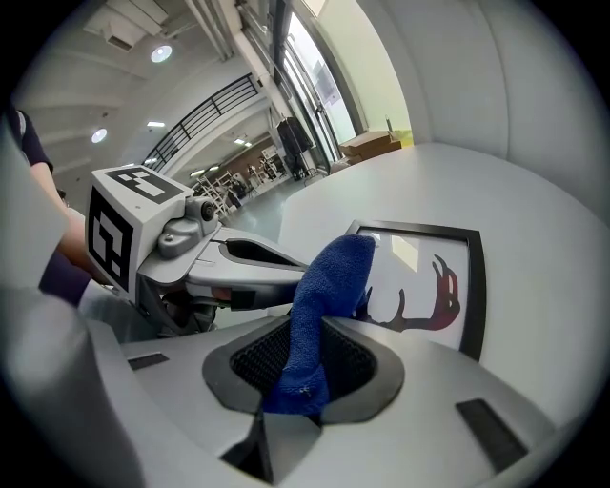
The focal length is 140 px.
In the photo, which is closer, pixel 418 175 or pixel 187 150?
pixel 418 175

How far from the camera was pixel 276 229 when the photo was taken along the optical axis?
7.651ft

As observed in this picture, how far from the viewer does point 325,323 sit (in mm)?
92

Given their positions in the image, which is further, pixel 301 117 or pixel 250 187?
pixel 250 187

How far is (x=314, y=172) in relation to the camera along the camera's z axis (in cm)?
349.3

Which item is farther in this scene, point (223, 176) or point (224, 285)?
point (223, 176)

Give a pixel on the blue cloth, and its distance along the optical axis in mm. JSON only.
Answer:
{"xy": [329, 286], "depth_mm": 103}

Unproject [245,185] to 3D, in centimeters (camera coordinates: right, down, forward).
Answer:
(-206.8, -203.0, 457.6)

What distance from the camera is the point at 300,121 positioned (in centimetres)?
250.4

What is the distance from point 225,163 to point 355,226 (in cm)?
568.8

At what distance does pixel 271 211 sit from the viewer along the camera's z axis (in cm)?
308.7

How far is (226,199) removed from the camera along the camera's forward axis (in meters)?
4.63

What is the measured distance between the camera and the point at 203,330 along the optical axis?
109mm

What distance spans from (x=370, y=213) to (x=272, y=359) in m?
0.22

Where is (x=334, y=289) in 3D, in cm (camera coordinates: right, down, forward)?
(2.1, 3.3, 10.2)

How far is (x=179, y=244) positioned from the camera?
79mm

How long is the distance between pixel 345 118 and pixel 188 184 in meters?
5.58

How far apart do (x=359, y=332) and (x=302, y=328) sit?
41 millimetres
